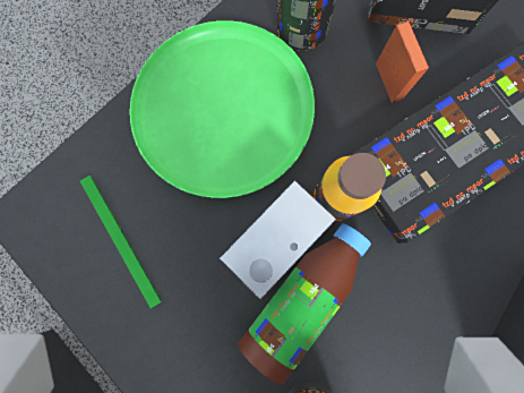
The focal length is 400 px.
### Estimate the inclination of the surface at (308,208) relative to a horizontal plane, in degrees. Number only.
0

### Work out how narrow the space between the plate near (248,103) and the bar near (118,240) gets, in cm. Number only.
5.6

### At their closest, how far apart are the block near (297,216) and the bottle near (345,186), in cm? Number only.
0.6

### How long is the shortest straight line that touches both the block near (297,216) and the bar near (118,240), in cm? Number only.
7.5

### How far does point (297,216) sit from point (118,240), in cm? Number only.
18.0

